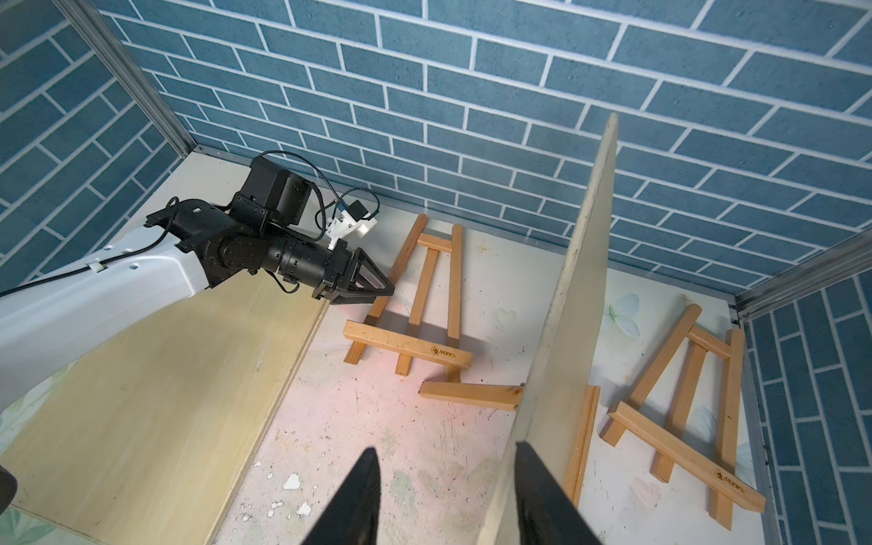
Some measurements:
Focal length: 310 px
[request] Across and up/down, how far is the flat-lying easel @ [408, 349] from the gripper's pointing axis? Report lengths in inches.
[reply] 1.9 left / 7.7 down
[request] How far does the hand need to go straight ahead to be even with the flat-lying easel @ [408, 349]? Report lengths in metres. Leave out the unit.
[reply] 0.301
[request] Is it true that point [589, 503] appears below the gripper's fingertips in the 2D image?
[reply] yes
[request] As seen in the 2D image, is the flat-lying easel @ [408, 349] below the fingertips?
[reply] no
